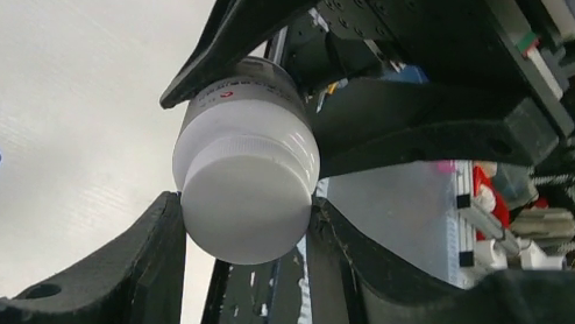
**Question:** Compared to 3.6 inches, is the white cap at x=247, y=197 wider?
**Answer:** No.

